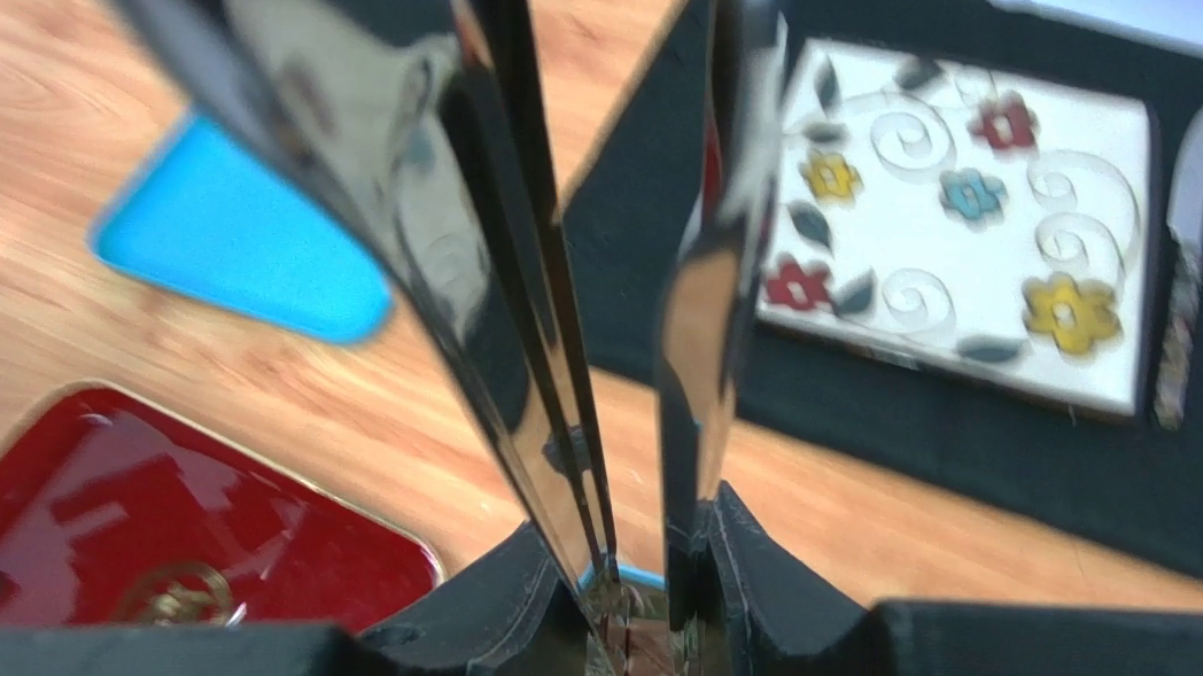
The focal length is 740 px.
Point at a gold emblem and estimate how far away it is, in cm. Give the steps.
Position in the image: (181, 595)
Edges: (127, 593), (231, 593)
Size in the image = 231 - 127 = 104 px
Physical size ~ 5.0 cm
Distance from the camera = focal length * physical size / size in the image = 740 * 5.0 / 104 = 35.6 cm
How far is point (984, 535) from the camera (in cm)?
35.0
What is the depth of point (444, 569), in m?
0.346
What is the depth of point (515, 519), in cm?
36.0
